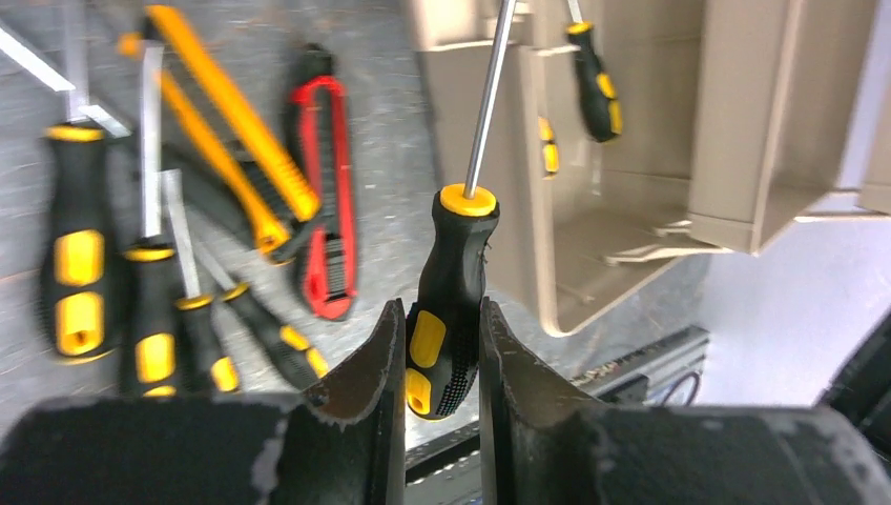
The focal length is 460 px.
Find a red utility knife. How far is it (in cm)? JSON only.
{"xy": [316, 126], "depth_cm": 24.7}
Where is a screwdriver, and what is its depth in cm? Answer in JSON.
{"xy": [443, 316], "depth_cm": 13.1}
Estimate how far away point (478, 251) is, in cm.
12.9
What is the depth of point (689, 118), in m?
0.360
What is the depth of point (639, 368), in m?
0.611
